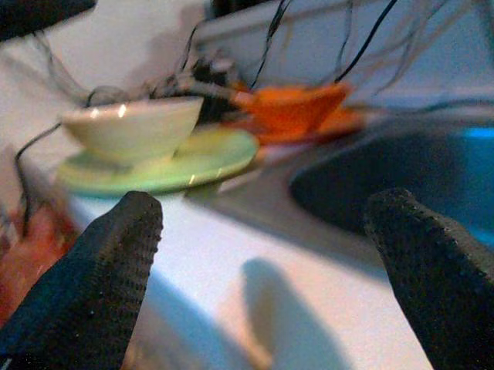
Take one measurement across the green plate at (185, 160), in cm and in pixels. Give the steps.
Actual size ~ 21.0 cm
Edges: (61, 183), (257, 147)
Size in pixels = sqrt((257 - 61)**2 + (183 - 147)**2) = 199 px
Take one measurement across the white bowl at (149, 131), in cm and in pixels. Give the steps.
Actual size ~ 12.1 cm
Edges: (77, 140), (193, 126)
Size in pixels = sqrt((193 - 77)**2 + (140 - 126)**2) = 117 px
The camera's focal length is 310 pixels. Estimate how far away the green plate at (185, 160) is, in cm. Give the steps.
Distance = focal length * actual size / size in pixels = 310 * 21.0 / 199 = 32.7 cm
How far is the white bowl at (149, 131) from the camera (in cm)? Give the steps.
Distance = focal length * actual size / size in pixels = 310 * 12.1 / 117 = 32.1 cm
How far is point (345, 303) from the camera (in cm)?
13.4
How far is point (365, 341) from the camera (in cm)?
11.6
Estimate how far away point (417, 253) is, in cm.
7.4
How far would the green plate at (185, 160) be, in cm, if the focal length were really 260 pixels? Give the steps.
Distance = focal length * actual size / size in pixels = 260 * 21.0 / 199 = 27.4 cm
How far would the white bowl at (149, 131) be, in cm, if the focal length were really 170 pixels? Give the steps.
Distance = focal length * actual size / size in pixels = 170 * 12.1 / 117 = 17.6 cm
